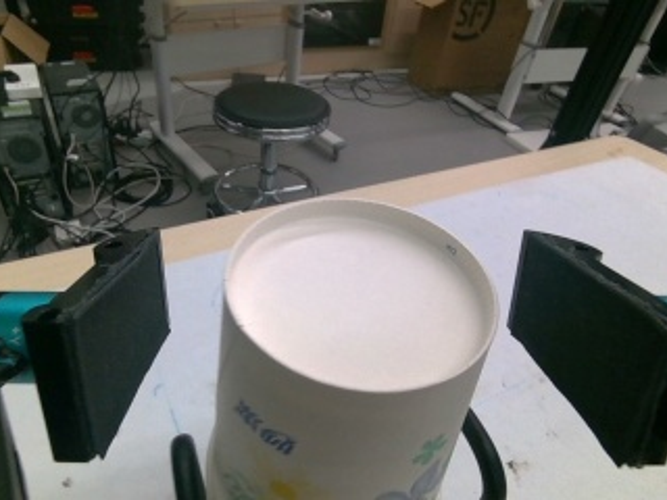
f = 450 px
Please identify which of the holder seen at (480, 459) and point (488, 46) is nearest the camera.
The holder seen at (480, 459)
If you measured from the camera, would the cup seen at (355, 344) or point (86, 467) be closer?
The cup seen at (355, 344)
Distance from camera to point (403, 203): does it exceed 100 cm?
No
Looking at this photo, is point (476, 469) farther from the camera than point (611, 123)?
No
